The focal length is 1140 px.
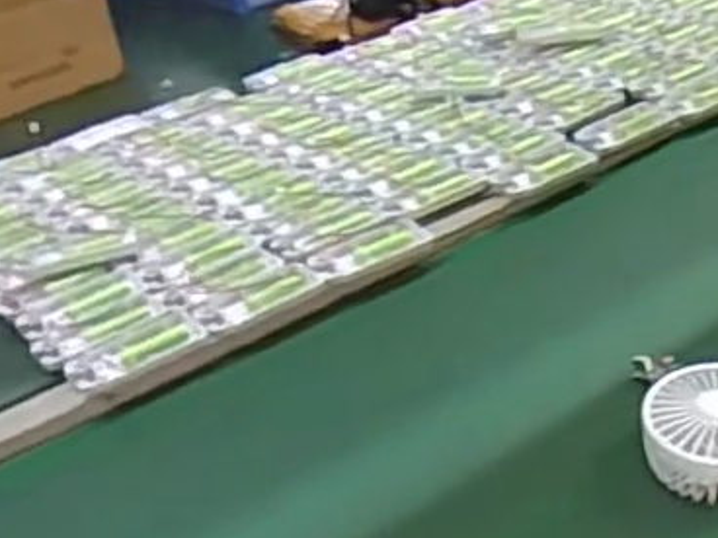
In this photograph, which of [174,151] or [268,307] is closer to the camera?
[268,307]

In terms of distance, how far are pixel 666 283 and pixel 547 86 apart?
372mm

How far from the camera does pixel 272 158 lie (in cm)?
108.4

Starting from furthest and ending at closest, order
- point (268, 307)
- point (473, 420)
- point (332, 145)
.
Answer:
point (332, 145) → point (268, 307) → point (473, 420)

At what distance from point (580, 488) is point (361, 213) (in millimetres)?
368

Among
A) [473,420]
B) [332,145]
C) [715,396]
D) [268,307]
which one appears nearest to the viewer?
[715,396]

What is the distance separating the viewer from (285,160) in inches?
42.51

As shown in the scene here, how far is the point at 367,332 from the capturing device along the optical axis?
2.729ft

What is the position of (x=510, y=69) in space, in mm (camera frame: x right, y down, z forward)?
(158, -208, 1179)

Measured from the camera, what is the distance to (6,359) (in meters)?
0.857

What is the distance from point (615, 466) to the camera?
0.666 meters

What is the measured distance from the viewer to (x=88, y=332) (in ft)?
2.854

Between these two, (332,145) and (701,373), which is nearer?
(701,373)

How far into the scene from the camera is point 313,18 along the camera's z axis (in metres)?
2.119

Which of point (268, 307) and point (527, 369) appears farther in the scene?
point (268, 307)

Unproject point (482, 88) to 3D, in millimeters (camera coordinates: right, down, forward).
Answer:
(126, -183, 1149)

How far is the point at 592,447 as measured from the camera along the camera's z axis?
681mm

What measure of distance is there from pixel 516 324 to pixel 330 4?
55.30 inches

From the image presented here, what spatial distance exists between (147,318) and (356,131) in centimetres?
32.7

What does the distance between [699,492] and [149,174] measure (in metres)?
0.644

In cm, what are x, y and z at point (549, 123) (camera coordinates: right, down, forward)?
(17.9, -13.7, 106.1)

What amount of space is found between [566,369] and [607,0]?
704 millimetres

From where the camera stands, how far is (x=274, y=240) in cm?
94.0
